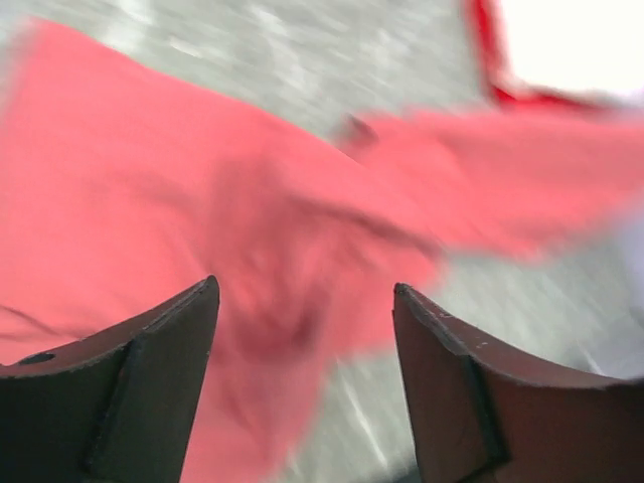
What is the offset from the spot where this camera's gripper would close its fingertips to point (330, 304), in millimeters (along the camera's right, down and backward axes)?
(15, 38, -213)

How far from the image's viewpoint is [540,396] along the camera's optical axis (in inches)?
1.98

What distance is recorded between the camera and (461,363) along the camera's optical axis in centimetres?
7.8

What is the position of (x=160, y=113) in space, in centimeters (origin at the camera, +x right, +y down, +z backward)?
(-12.8, -10.5, -31.3)

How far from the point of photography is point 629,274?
60.3 centimetres

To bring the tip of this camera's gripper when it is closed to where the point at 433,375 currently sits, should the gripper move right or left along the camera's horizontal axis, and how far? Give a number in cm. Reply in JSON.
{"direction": "right", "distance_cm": 3.4}

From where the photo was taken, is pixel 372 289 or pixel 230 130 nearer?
pixel 230 130

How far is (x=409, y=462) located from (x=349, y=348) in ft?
0.424

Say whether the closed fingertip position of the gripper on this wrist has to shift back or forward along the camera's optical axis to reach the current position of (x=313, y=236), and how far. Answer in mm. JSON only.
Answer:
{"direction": "forward", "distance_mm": 198}

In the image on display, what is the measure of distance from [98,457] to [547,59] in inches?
22.31

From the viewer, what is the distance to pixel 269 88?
35.8 centimetres

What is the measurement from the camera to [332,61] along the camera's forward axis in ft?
1.291

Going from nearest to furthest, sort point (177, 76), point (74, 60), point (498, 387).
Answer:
point (498, 387) → point (74, 60) → point (177, 76)

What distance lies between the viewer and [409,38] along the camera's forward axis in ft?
1.459

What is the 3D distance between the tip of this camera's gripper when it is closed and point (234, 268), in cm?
18.9

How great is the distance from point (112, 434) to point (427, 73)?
471 millimetres

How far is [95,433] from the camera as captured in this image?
70 millimetres

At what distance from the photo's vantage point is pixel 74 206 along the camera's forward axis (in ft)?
0.916

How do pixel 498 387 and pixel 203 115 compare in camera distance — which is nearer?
pixel 498 387

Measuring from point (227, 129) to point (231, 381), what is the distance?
21.0cm

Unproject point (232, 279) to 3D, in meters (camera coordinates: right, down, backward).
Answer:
(-0.072, 0.029, -0.325)

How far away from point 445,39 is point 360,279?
316mm

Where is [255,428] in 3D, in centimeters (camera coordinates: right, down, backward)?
(-5.3, 15.0, -31.9)

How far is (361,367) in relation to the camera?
0.370 meters

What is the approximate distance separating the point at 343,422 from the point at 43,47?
38.2 cm

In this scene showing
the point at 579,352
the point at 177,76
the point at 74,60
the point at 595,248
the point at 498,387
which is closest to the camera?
the point at 498,387

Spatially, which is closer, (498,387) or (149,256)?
(498,387)
